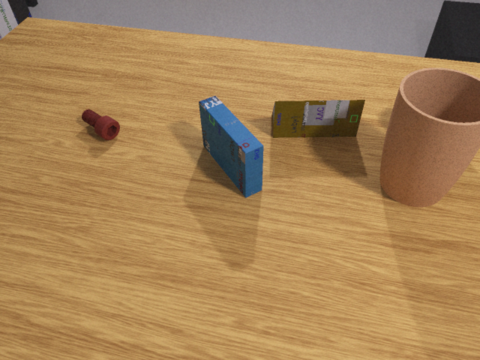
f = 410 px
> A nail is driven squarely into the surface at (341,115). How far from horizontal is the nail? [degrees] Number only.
0
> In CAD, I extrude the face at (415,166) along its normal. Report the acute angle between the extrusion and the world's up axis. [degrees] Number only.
87
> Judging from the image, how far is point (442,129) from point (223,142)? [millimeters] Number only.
241
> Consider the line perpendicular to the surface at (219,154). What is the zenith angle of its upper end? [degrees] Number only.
90
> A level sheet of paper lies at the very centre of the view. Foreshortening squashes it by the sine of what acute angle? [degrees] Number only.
47
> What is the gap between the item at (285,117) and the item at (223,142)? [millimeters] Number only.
68
